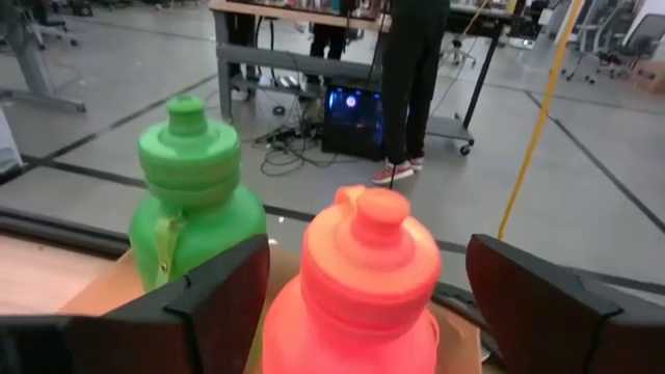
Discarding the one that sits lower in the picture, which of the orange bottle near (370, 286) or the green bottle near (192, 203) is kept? the green bottle
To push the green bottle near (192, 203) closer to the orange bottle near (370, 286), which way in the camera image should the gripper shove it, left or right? right
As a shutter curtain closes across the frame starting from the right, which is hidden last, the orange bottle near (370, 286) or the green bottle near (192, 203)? the green bottle
